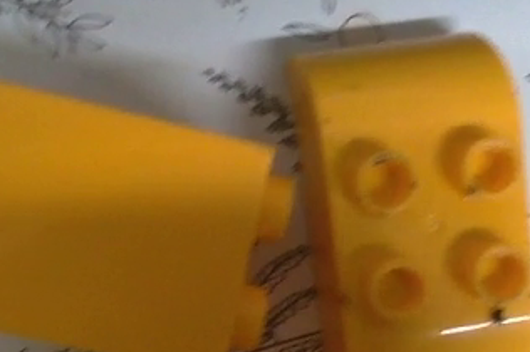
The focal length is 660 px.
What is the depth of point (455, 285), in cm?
10.0
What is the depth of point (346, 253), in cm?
9.9
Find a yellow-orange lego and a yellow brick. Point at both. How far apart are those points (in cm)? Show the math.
Yellow-orange lego: at (406, 129), depth ≈ 9.8 cm
Yellow brick: at (109, 225), depth ≈ 8.5 cm
Difference in the image plane ≈ 4.5 cm
Depth difference = 9.8 − 8.5 = 1.3 cm
Straight-line distance = √(difference in the image plane² + depth difference²) = √(4.5² + 1.3²) = 4.7 cm
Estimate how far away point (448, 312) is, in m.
0.101
